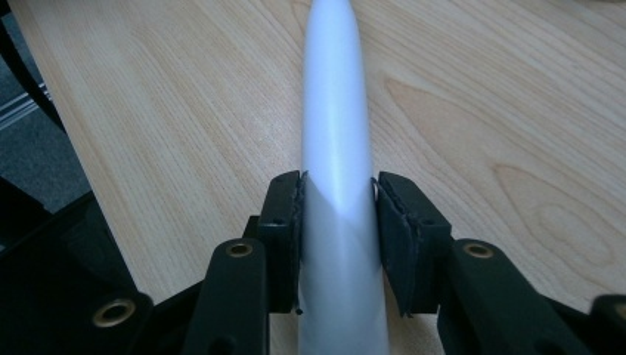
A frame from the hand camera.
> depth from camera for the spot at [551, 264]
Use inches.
It's 4.1 in away.
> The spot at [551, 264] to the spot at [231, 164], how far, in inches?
About 4.7 in apart.
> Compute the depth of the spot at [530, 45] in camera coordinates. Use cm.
Estimated at 13.8 cm.
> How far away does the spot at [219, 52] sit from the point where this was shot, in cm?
The depth is 15.8 cm.
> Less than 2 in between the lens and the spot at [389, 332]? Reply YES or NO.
NO.
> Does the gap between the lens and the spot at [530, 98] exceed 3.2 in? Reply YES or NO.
YES.
